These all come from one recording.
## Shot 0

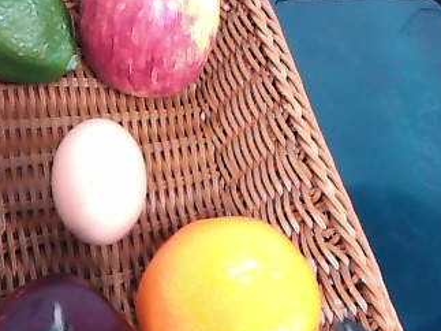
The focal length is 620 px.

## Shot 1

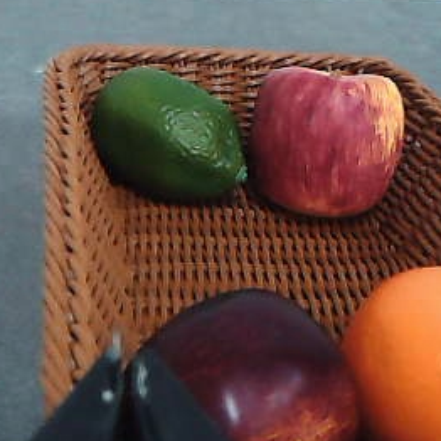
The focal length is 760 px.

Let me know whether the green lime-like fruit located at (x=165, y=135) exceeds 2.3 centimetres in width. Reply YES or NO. YES
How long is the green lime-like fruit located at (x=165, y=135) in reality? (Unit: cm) 8.4
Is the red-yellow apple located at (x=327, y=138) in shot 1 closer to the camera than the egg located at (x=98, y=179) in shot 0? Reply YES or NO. NO
